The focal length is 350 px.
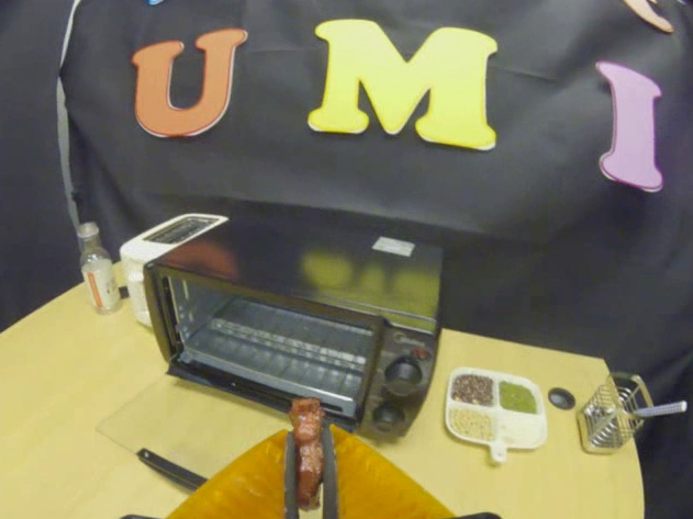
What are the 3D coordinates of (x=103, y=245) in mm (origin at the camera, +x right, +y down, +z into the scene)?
(-708, -68, 864)

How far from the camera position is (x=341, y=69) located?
0.59 metres

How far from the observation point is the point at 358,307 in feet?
1.05

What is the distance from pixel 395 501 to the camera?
77 mm

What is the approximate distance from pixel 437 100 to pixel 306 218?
14.85 inches

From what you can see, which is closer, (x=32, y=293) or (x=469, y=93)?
(x=469, y=93)

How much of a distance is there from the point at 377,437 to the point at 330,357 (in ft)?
0.47

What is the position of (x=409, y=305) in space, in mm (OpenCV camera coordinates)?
(60, 49, 328)

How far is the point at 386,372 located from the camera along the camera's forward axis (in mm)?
321

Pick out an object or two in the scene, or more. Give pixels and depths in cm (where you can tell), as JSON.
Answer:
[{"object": "wooden table", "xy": [28, 430]}, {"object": "small bottle", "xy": [99, 272], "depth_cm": 52.8}, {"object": "white toaster", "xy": [159, 250]}, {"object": "dark handle", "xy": [170, 466], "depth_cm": 26.3}, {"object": "orange plate", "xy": [368, 491], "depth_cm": 8.4}, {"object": "small dark disc", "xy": [560, 397], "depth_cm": 44.2}]

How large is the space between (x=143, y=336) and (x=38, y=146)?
73.4 centimetres

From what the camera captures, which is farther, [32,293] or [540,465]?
[32,293]

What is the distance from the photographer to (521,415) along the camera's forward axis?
401 mm

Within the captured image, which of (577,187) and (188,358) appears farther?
(577,187)

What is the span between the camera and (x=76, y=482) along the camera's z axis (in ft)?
0.75

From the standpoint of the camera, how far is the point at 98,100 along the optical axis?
67.0 centimetres

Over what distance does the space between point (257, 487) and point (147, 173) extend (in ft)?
2.84

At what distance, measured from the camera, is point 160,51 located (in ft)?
2.01
